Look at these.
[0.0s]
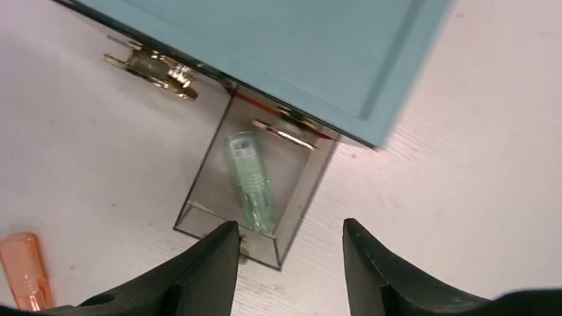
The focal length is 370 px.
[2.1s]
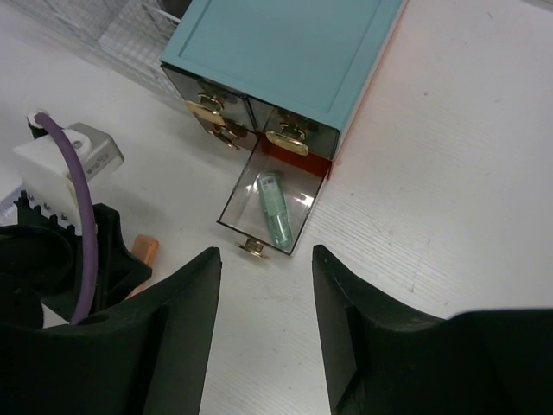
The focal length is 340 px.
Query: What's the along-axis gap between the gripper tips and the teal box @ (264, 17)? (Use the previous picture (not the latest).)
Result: about 7.9 cm
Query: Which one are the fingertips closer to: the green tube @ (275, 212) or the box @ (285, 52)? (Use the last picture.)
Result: the box
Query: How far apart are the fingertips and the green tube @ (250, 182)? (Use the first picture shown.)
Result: about 16.9 cm
